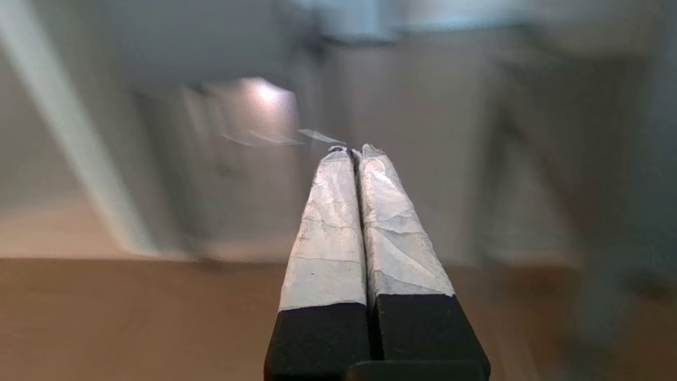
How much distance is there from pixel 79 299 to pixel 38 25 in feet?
2.326

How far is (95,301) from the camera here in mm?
1079

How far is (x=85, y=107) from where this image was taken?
953mm

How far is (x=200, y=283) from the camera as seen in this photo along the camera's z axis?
1.100 meters

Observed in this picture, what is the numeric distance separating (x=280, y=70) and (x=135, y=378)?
753mm

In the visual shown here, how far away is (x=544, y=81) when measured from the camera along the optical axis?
1.947ft

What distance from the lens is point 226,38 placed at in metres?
0.716

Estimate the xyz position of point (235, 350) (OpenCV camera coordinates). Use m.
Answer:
(-0.237, 0.369, 0.938)

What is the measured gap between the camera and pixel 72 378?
91.5 centimetres

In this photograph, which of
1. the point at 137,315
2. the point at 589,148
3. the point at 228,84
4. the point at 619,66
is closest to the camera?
the point at 589,148

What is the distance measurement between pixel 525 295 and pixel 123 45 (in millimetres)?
1019

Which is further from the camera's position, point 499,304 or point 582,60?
point 499,304

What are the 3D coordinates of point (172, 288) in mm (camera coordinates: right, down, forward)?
(-449, 265, 1093)

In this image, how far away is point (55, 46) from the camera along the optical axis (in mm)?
860

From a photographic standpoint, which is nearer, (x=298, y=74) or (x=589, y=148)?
(x=589, y=148)

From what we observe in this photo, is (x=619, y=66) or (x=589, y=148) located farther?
(x=619, y=66)

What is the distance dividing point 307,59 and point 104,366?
0.837 metres

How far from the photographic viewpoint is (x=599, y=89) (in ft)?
1.819

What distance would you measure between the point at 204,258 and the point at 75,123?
1.592ft

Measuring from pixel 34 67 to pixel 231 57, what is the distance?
19.09 inches

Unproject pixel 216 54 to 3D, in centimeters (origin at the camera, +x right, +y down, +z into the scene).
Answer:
(-22.4, -24.9, 73.6)

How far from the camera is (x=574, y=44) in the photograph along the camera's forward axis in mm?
694

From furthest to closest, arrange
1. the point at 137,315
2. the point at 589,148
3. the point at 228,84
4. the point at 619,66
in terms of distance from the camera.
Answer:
the point at 137,315 → the point at 228,84 → the point at 619,66 → the point at 589,148
